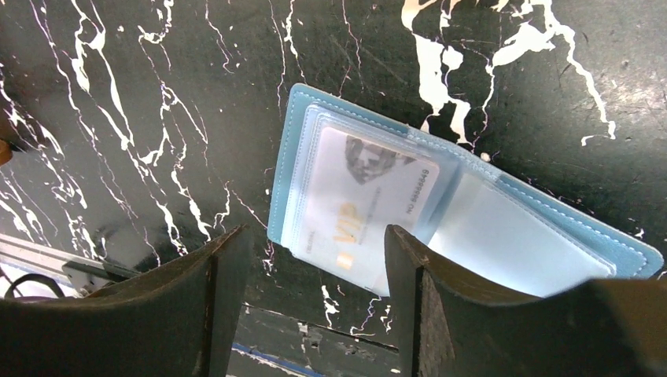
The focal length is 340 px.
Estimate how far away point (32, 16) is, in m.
0.207
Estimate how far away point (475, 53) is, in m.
0.126
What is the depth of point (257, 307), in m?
0.275
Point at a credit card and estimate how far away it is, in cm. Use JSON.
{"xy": [371, 182], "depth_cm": 15.9}
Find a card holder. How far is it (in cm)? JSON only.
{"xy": [355, 159], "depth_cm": 15.7}
